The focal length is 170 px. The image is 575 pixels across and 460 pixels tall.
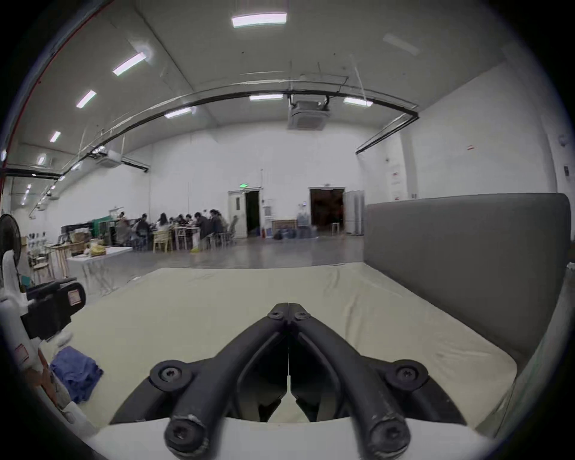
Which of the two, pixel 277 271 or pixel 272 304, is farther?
pixel 277 271

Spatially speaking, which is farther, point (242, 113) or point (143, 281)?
point (242, 113)

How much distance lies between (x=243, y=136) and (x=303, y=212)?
14.492 ft

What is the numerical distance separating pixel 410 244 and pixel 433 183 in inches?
284.11

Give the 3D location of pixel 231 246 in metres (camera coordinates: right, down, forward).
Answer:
(-1.848, 0.546, 5.458)

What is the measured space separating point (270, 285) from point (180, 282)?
2.290ft

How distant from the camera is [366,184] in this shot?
734.1cm

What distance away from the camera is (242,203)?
7179 millimetres

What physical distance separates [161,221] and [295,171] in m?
5.532

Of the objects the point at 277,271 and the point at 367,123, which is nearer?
the point at 277,271

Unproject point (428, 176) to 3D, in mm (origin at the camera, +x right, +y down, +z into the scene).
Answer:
(6010, -2289, 5397)

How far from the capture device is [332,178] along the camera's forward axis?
7.228 metres

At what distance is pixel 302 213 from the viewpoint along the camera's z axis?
7138 millimetres

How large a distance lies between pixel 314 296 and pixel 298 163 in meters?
7.013

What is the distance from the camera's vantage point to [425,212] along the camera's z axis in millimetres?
665

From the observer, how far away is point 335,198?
763.0 centimetres

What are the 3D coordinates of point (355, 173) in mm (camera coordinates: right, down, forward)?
(3163, -2628, 7271)

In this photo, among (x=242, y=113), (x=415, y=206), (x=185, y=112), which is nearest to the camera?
(x=415, y=206)

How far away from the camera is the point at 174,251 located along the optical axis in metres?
4.662

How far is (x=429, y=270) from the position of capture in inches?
24.89

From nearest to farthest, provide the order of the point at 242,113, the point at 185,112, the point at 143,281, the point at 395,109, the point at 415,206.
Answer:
the point at 415,206 → the point at 143,281 → the point at 395,109 → the point at 185,112 → the point at 242,113

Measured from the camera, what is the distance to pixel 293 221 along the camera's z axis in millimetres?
6870

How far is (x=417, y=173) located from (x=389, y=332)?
27.533ft
